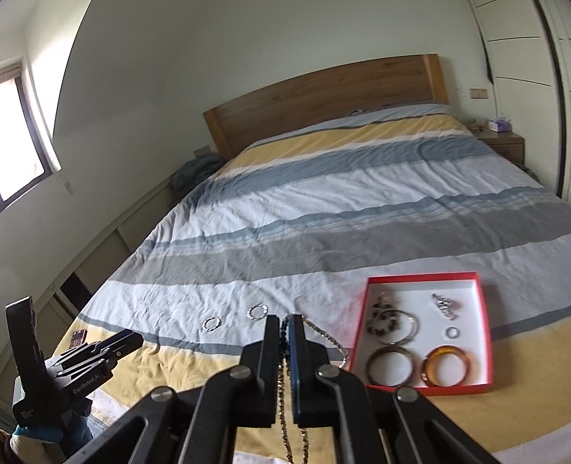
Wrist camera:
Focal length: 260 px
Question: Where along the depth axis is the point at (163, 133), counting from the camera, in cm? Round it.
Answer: 197 cm

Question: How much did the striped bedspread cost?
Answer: The photo can't tell us what the bedspread cost.

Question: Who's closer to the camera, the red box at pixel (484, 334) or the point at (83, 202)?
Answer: the red box at pixel (484, 334)

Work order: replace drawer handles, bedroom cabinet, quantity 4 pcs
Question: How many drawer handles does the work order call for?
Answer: The work order calls for 4 pcs.

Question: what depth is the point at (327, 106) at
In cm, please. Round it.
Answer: 165 cm

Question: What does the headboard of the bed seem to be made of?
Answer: Brown wood

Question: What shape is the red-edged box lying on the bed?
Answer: Roughly square

